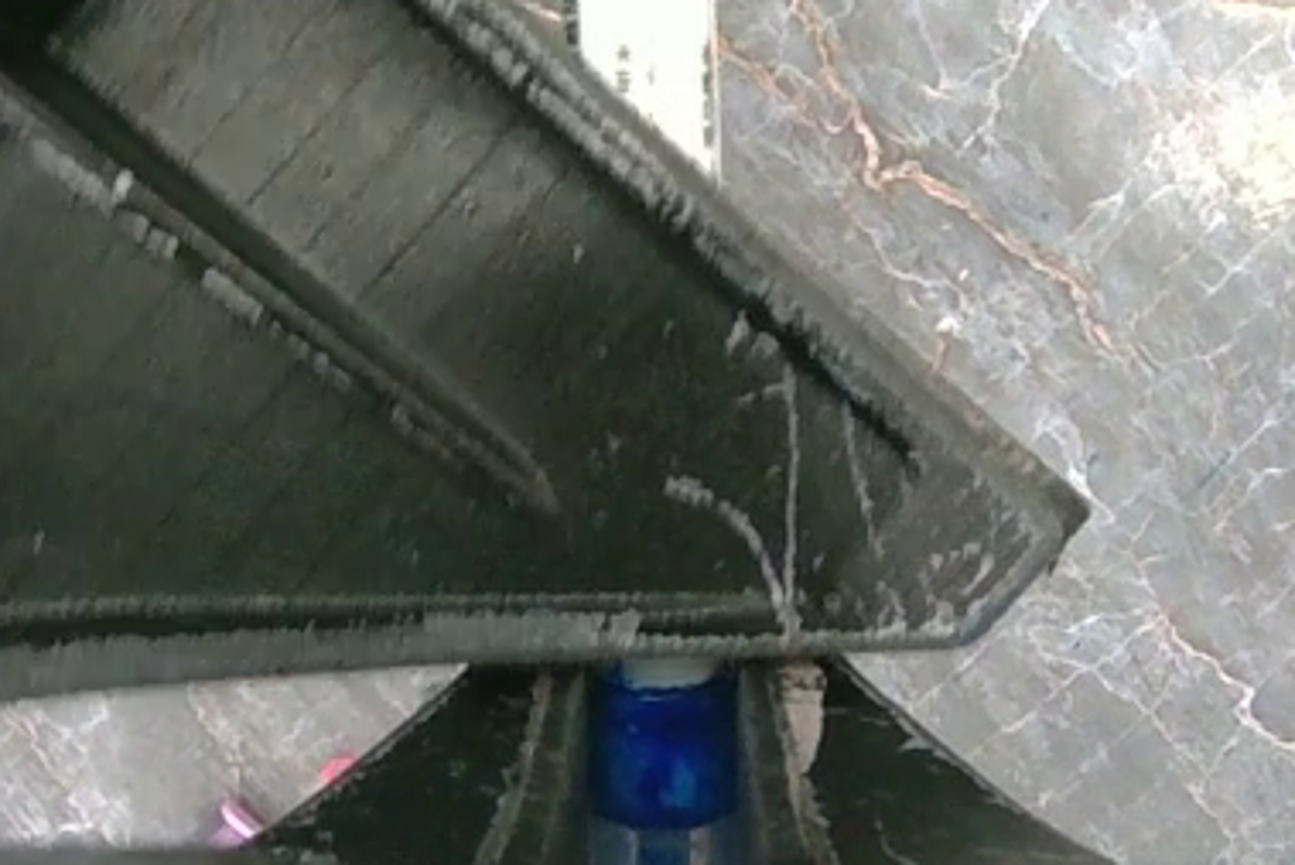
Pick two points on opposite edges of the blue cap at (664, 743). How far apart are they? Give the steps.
Real size ≈ 1.2 cm
Opposite edges: (663, 683), (667, 830)
Apparent size = √((667 - 663)² + (830 - 683)²) = 147 px
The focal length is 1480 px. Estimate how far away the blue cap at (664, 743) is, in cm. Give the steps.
Depth = focal length · real size / apparent size = 1480 · 1.2 / 147 = 12.1 cm
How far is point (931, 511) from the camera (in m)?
0.102
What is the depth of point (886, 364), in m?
0.100
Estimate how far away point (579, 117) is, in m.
0.092
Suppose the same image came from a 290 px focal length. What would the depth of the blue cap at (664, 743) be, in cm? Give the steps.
Depth = focal length · real size / apparent size = 290 · 1.2 / 147 = 2.4 cm
